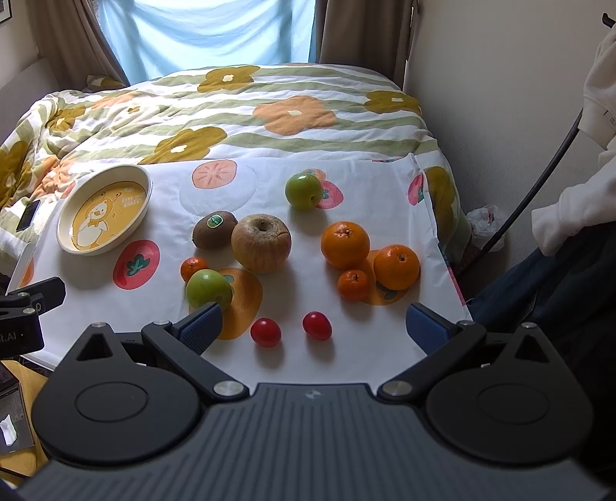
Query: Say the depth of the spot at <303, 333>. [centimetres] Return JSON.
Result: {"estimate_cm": 31.5}
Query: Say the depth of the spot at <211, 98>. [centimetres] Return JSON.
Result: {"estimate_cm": 102.2}
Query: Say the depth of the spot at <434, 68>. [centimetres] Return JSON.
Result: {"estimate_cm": 103.1}
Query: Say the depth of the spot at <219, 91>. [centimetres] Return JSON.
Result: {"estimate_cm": 105.4}
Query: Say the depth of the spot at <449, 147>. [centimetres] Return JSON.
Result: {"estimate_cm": 104.1}
